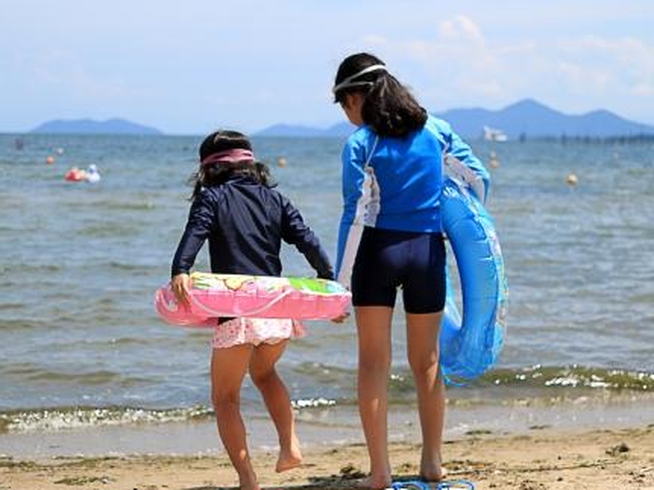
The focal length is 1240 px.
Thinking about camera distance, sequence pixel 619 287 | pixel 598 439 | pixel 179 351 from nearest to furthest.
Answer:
pixel 598 439 < pixel 179 351 < pixel 619 287

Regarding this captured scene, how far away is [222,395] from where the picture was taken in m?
5.25

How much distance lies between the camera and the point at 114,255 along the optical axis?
1727 cm

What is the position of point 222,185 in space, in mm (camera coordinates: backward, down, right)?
(-5199, -248, -439)

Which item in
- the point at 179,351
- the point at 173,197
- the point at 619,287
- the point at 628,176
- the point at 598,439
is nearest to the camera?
the point at 598,439

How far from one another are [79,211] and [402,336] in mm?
14923

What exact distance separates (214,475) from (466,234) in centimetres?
214

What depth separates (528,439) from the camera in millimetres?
8104

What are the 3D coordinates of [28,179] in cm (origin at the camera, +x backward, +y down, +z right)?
(-3854, -202, -925)

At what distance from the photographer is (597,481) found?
5.79m

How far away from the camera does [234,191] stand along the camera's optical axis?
5178mm

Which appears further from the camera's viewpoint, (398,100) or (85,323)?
(85,323)

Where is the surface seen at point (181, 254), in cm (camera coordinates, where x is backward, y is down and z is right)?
(-498, 4, -58)

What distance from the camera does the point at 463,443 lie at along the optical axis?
7.96 metres

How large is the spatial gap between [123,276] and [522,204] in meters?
18.7

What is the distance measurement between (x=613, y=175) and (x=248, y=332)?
5307cm

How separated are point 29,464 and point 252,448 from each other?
1369 millimetres

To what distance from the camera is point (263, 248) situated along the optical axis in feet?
17.1

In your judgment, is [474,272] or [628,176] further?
[628,176]

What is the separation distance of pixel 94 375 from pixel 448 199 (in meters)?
5.18

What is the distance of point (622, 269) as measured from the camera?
55.4 ft

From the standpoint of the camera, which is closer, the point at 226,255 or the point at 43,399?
the point at 226,255

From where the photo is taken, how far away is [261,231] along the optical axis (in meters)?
5.20
